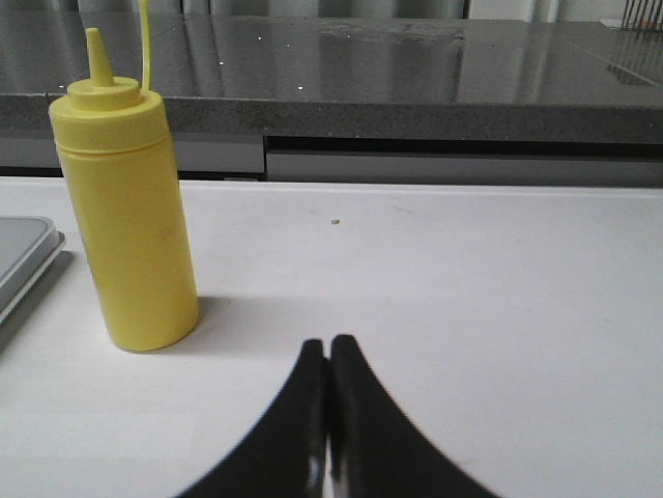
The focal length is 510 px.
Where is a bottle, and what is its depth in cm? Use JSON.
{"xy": [114, 142], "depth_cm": 27.3}
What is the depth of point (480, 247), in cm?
46.5
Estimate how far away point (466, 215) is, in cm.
51.8
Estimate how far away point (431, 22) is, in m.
1.003
